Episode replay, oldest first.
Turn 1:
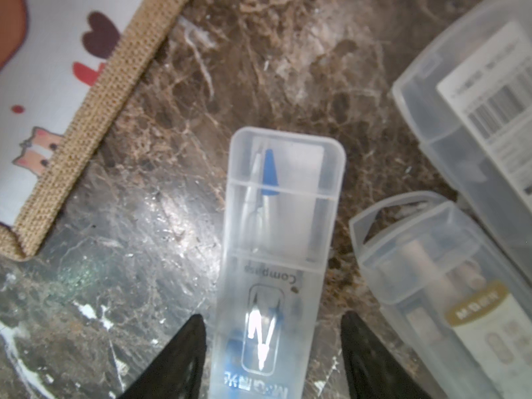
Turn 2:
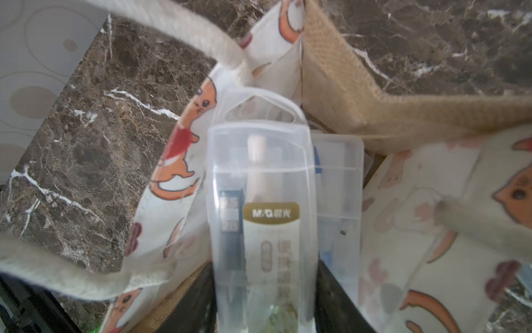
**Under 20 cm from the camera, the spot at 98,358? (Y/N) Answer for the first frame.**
Y

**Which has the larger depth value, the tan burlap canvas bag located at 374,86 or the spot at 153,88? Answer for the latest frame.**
spot at 153,88

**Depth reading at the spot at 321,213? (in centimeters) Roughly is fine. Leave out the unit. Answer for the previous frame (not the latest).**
10

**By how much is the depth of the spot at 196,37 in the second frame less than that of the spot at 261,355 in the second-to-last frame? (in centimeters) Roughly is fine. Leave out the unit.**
4

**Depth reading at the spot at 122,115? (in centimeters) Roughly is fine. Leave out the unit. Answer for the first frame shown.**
10

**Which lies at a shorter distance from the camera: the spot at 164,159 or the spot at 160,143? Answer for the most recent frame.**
spot at 164,159

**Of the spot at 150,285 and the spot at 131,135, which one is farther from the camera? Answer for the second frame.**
spot at 131,135

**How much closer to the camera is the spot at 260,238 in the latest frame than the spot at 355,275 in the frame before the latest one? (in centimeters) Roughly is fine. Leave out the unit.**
3

